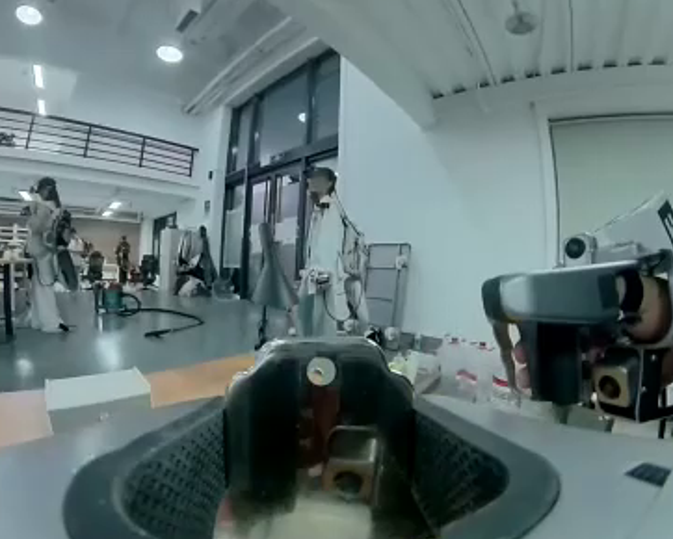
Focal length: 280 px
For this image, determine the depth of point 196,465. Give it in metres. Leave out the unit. 0.06
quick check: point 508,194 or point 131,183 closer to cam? point 508,194
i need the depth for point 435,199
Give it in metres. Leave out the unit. 2.72
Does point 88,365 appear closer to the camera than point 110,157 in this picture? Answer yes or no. yes
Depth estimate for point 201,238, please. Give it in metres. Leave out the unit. 5.31
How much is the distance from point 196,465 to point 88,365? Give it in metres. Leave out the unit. 2.40
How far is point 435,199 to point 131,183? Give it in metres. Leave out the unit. 5.53
